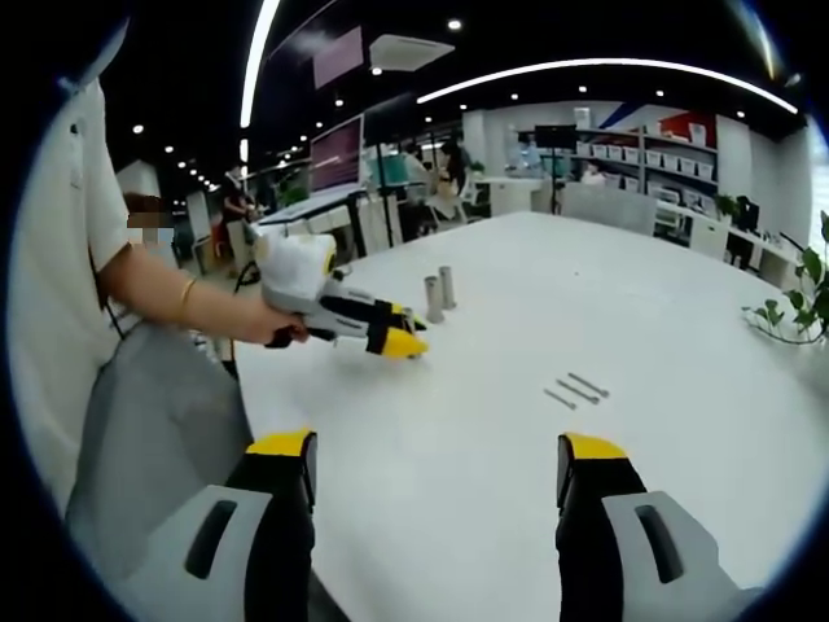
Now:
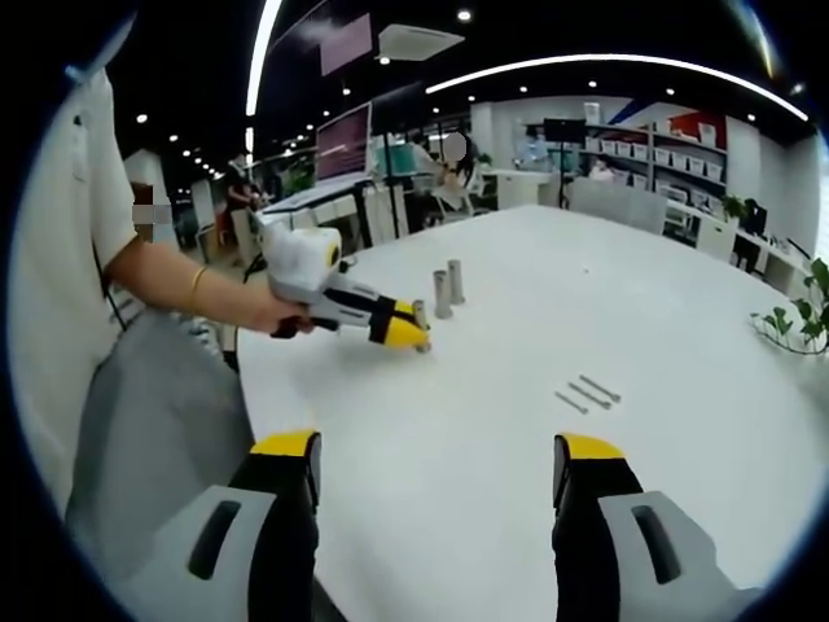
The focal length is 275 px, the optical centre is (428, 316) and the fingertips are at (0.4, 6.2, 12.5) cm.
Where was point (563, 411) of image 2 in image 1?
[552, 407]
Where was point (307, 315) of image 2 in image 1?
[303, 325]
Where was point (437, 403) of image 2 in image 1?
[431, 407]
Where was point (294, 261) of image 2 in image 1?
[291, 269]
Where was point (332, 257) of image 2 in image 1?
[328, 264]
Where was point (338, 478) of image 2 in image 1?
[335, 484]
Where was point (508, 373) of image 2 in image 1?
[499, 374]
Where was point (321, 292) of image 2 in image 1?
[318, 300]
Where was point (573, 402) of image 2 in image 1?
[561, 398]
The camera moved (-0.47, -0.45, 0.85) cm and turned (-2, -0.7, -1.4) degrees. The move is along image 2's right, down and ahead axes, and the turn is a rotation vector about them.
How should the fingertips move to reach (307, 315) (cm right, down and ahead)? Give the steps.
Match in image 1: (303, 325)
Lens distortion: small
Corrected for the turn = (303, 325) rotated by (2, 0.7, 1.4) degrees = (307, 312)
Parallax in y = 312 − 315 = -3 px, too small to triangulate
Depth ≈ 27.3 cm
Right of the camera ≈ -12.9 cm
Down from the camera ≈ -0.1 cm
From the fingertips = (right, down, depth) − fingertips = (-12.9, -0.1, 27.3) − (0.4, 6.2, 12.5) = (-13.3, -6.3, 14.8) cm
Between the fingers? no
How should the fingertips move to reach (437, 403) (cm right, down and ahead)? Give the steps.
Match in image 1: (431, 407)
Lens distortion: small
Corrected for the turn = (431, 407) rotated by (2, 0.7, 1.4) degrees = (432, 397)
Parallax in y = 397 − 403 = -6 px, too small to triangulate
Depth ≈ 25.1 cm
Right of the camera ≈ 0.8 cm
Down from the camera ≈ 8.3 cm
From the fingertips = (right, down, depth) − fingertips = (0.8, 8.3, 25.1) − (0.4, 6.2, 12.5) = (0.4, 2.1, 12.6) cm
Between the fingers? no
